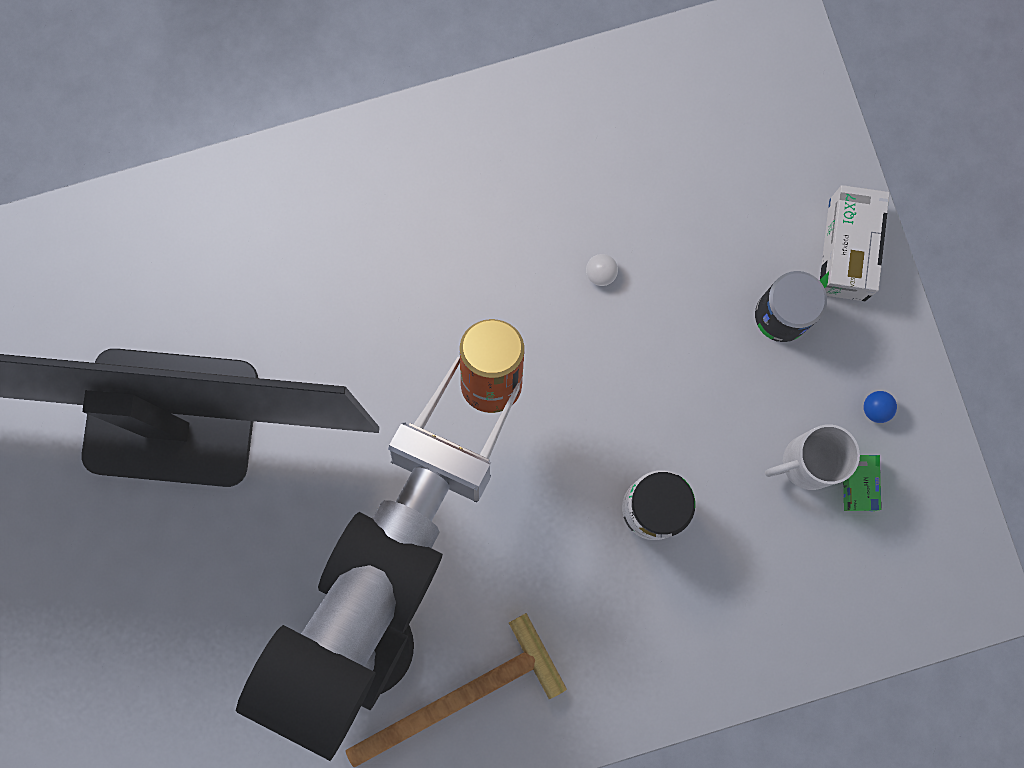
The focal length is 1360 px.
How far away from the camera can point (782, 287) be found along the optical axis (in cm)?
173.2

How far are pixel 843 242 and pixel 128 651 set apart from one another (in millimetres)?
1074

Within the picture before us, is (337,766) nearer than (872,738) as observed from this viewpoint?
Yes

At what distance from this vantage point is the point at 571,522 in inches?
70.78

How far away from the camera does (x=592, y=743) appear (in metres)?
1.756

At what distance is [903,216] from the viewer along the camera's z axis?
2.664m

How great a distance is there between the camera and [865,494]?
176.9cm

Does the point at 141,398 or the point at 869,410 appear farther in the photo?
the point at 869,410

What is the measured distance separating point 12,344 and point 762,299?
3.291 ft

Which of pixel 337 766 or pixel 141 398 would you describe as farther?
pixel 337 766

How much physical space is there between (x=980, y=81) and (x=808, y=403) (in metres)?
1.207

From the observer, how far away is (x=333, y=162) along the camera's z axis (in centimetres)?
187.0

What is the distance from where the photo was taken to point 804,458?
180.6cm

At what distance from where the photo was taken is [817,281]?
1.733 m

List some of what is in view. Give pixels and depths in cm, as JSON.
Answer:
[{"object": "mug", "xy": [820, 457], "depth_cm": 180.6}, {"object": "ball", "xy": [601, 269], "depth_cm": 180.4}]

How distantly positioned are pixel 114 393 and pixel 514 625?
1.915ft

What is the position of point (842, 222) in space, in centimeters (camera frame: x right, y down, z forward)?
(43.3, -21.2, 178.5)

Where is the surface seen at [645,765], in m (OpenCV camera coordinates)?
(0.246, 0.703, 2.512)
